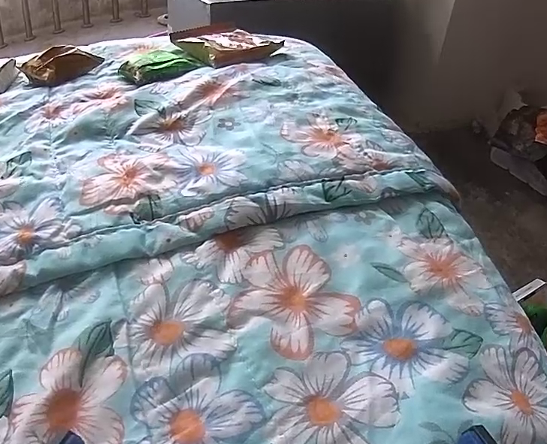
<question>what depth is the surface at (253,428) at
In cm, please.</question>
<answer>20.2 centimetres from the camera.</answer>
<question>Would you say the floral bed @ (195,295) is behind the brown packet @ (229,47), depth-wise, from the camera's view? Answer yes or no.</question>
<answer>no</answer>
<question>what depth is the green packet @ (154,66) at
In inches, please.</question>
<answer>I'd say 17.7 inches.</answer>
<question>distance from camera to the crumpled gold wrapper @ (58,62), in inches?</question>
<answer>Estimated at 17.4 inches.</answer>
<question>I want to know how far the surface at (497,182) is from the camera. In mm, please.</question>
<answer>I'd say 1297 millimetres.</answer>
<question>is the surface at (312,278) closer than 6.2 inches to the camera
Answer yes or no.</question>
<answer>no</answer>
